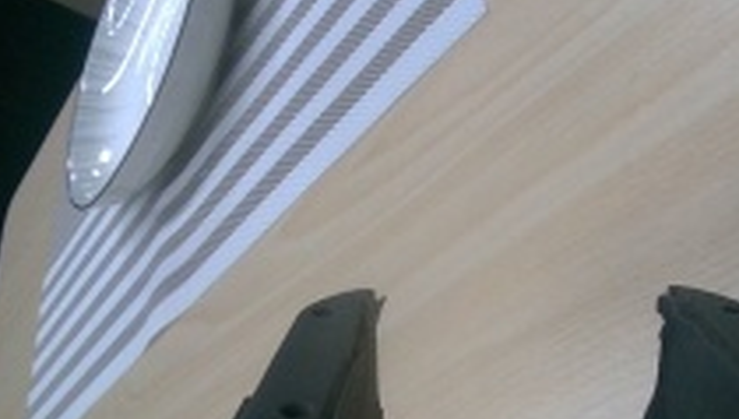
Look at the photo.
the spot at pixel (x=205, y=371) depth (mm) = 309
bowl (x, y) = (x=153, y=29)
